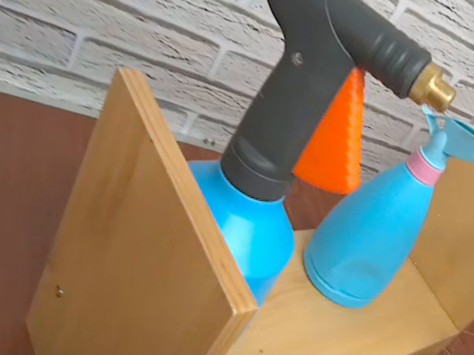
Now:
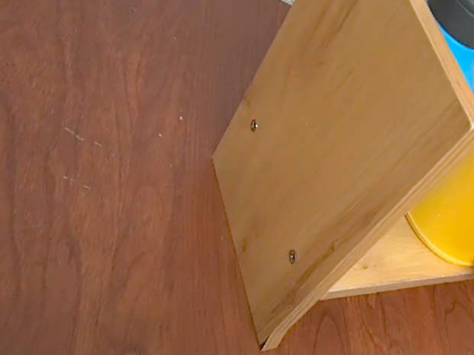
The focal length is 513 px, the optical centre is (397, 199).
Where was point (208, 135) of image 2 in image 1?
[21, 297]
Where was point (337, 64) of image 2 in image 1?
[122, 238]
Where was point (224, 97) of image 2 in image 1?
[41, 248]
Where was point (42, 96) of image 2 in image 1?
out of view
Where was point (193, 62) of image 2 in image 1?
[2, 216]
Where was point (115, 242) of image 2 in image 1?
out of view
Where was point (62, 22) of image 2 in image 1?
out of view
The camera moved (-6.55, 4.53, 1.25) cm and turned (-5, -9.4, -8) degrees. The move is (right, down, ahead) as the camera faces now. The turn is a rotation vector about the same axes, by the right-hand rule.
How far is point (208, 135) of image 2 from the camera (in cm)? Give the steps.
In image 1: (21, 297)
Lens distortion: small, but non-square pixels can throw off triangulation
Depth by eye ≈ 40.6 cm
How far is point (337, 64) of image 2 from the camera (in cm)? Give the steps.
In image 1: (122, 238)
Lens distortion: small, but non-square pixels can throw off triangulation
Depth by eye ≈ 27.6 cm
